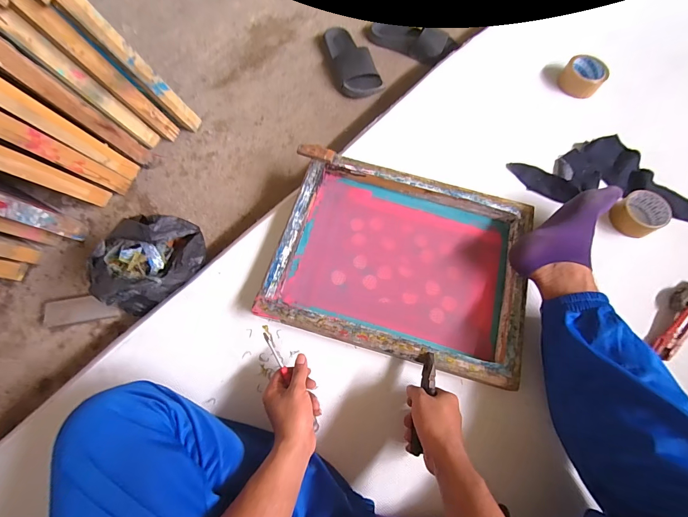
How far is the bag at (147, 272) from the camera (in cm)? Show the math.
Endpoints: (88, 263), (204, 263)
True size ≈ 21.2 cm
Size in the image = 204 − 88 = 116 px
Focal length ≈ 340 px
Distance = focal length × true size ÷ size in the image = 340 × 21.2 ÷ 116 = 62.1 cm
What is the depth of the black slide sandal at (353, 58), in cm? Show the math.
Endpoints: (334, 27), (365, 97)
True size ≈ 21.5 cm
Size in the image = √((365 − 334)² + (97 − 27)²) = 77 px
Distance = focal length × true size ÷ size in the image = 340 × 21.5 ÷ 77 = 94.9 cm
